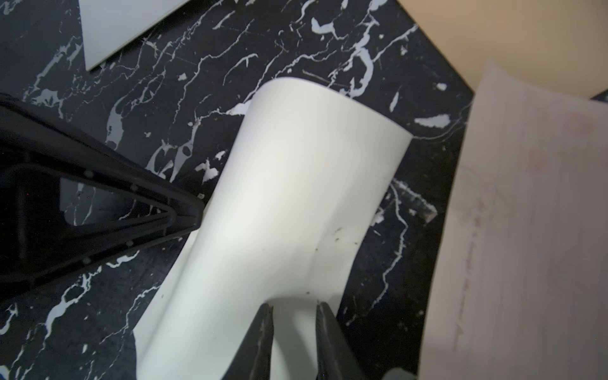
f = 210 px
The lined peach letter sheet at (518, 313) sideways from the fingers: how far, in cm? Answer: right 8.7 centimeters
